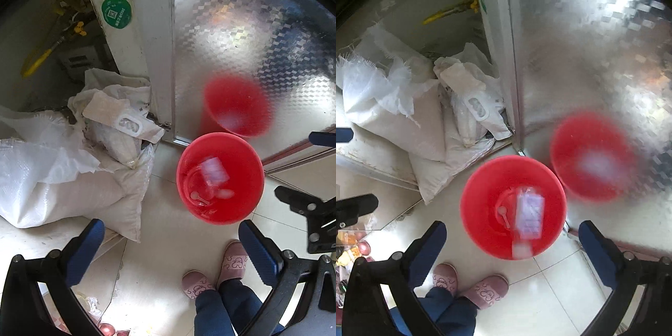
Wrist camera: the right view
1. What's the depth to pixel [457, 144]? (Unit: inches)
19.6
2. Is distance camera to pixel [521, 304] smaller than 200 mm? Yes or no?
no
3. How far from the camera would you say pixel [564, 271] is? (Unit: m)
0.484
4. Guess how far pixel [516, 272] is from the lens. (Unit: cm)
51.8
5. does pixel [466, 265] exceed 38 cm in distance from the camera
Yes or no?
yes
